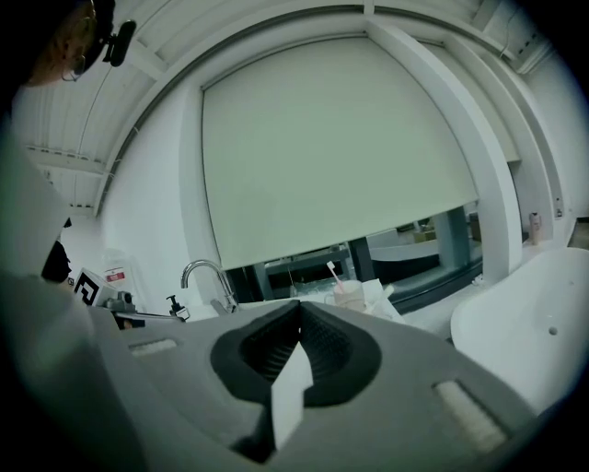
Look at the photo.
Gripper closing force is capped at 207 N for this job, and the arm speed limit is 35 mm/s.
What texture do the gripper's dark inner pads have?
Ridged or bumpy
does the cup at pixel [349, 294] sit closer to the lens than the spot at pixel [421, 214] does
yes
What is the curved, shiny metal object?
A faucet
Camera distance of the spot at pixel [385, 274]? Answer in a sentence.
The camera sees the spot at pixel [385, 274] at a depth of 42.7 inches.
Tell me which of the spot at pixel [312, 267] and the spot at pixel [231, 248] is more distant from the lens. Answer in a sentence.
Of the spot at pixel [312, 267] and the spot at pixel [231, 248], the one farther from the camera is the spot at pixel [312, 267].
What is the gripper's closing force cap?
The closing force is capped at 207 N.
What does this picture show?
A fisheye view from a gripper in a white room, with a curved faucet, a toothbrush in a cup, a white basin and a large window blind.
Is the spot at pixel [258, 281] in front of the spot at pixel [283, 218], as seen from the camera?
no
